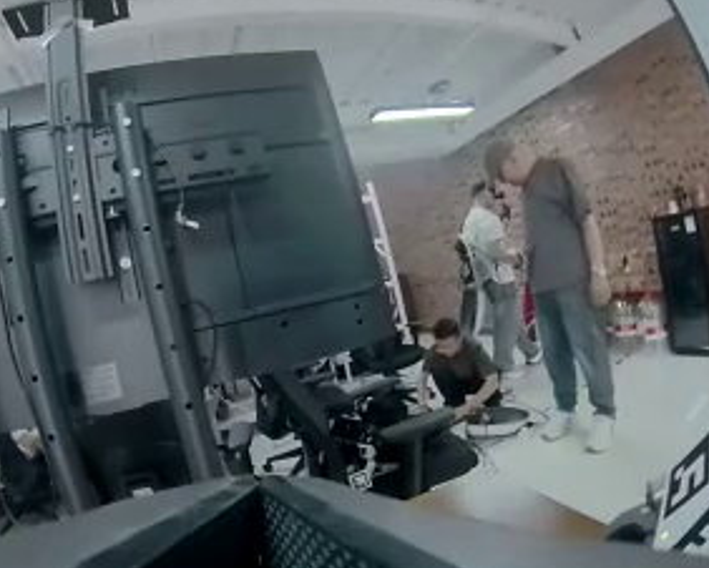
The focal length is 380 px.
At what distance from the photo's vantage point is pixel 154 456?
0.907m

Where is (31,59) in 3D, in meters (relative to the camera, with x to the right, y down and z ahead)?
(-1.594, -1.226, 1.340)

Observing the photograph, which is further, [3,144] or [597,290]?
[597,290]

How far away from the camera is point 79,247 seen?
466 mm

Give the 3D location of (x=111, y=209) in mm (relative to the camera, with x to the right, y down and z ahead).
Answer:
(-369, -121, 501)

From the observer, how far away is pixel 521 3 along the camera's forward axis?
2.522 meters

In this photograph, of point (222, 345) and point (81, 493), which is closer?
point (81, 493)

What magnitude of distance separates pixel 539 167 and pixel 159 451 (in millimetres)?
1916

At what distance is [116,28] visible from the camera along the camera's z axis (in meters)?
1.451

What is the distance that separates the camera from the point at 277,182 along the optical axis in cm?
70.3

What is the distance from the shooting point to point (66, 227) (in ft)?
1.513

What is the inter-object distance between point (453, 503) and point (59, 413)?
1.975 feet

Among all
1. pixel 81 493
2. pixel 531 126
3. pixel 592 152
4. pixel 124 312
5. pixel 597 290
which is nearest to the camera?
pixel 81 493

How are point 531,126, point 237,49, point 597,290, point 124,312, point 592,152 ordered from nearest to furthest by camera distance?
point 124,312 → point 597,290 → point 237,49 → point 592,152 → point 531,126

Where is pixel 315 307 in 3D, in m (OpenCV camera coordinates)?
(-0.070, 0.043, 0.685)

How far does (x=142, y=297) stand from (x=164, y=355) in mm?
130

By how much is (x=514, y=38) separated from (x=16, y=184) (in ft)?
11.673

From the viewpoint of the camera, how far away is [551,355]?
196.0 centimetres

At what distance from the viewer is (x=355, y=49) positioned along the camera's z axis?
8.589ft

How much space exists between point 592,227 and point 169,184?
1722 mm

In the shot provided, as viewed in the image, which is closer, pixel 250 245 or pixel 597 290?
pixel 250 245

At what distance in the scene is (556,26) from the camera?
9.216ft

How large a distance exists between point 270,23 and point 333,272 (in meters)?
1.893
